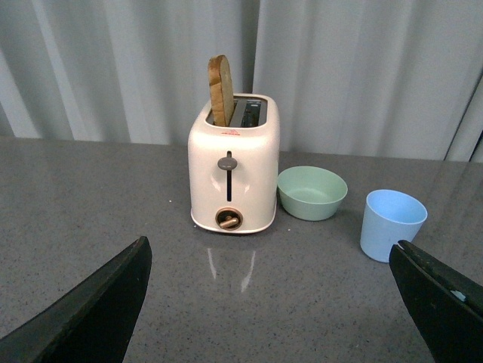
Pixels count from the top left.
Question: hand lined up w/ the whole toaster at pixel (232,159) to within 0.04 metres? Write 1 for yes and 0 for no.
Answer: 0

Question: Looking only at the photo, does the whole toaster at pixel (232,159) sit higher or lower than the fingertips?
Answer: higher

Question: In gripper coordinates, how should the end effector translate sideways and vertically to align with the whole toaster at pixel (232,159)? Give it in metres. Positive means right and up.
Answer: (-0.020, -0.090)

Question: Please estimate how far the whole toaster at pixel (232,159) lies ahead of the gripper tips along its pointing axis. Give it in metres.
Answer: 0.264

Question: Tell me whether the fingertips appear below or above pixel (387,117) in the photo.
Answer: below

